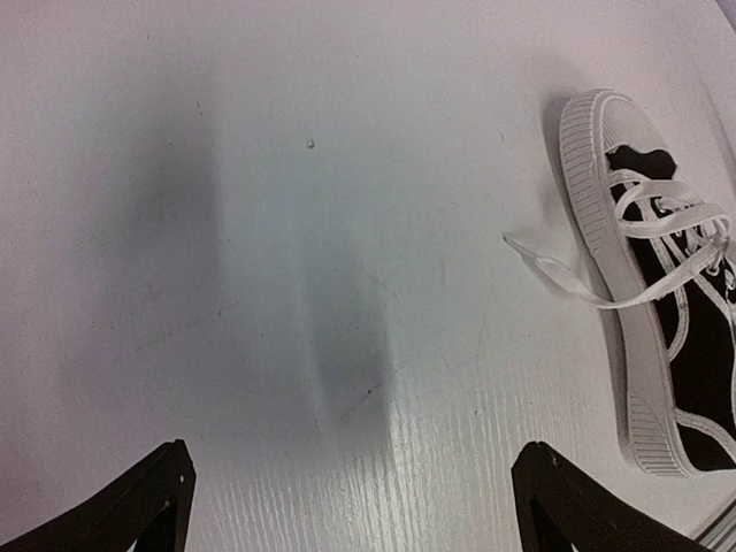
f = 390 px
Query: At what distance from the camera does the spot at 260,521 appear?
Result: I'd estimate 15 cm.
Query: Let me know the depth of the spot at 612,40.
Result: I'd say 25 cm.
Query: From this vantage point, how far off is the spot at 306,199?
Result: It's about 18 cm away.
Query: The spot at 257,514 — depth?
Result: About 15 cm.
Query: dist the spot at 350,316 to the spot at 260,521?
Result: I get 10 cm.
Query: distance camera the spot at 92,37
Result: The camera is 17 cm from the spot at 92,37.
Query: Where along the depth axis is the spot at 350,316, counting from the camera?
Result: The depth is 17 cm.
